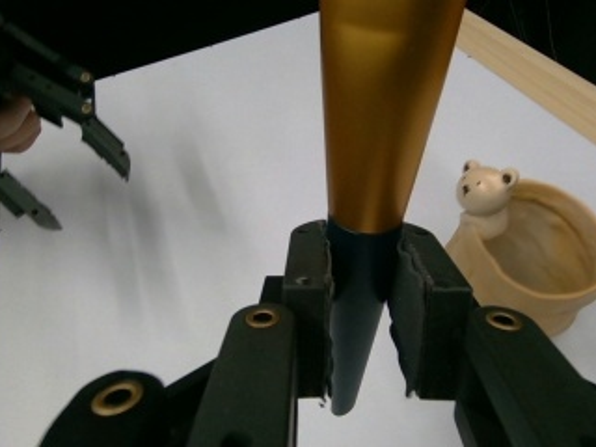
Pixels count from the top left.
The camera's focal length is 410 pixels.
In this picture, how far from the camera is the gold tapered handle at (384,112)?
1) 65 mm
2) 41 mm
1
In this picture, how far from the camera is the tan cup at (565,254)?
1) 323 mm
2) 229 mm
2
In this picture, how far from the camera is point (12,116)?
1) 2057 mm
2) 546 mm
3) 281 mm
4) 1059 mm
3
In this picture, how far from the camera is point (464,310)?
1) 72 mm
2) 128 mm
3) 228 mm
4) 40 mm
1
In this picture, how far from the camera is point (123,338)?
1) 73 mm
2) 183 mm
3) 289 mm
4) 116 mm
3
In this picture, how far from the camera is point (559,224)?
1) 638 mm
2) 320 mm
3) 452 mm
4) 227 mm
4
